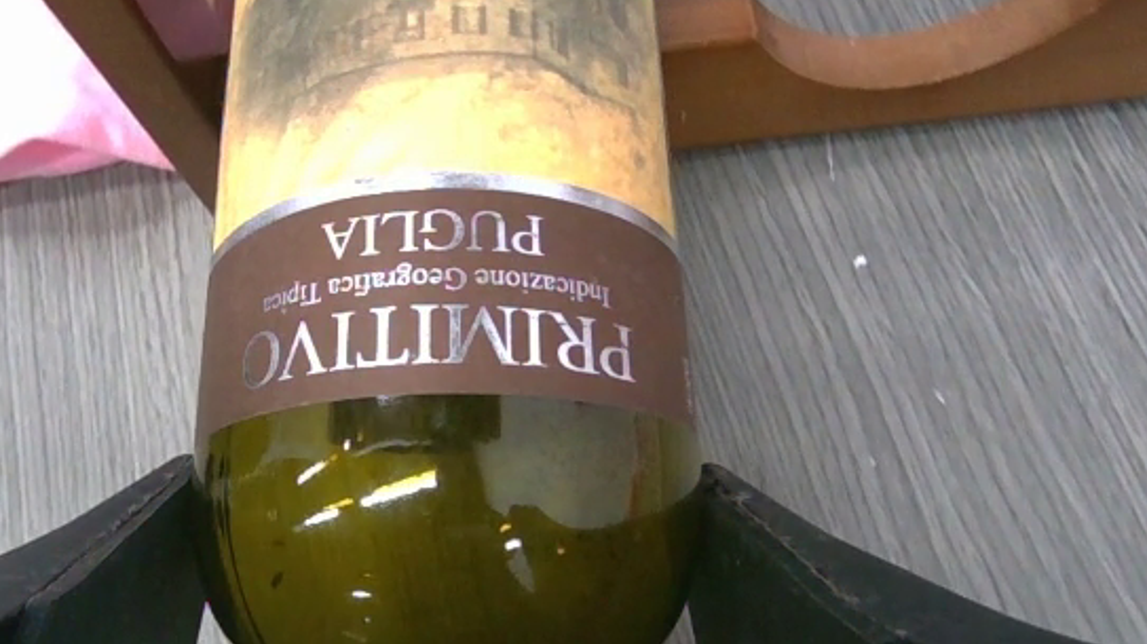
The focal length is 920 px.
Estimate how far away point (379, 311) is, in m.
0.107
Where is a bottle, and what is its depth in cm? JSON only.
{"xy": [444, 436], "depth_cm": 10.3}
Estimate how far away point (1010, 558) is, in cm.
19.3
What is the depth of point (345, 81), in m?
0.119
